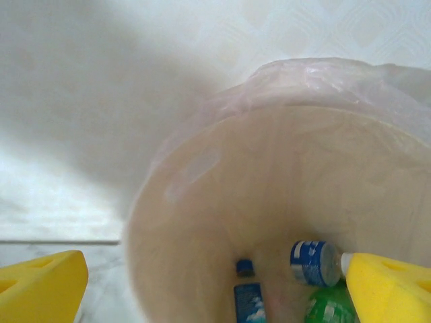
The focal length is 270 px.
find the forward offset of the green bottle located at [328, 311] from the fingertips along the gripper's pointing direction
170 millimeters
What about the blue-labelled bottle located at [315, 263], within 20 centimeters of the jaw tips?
Nope
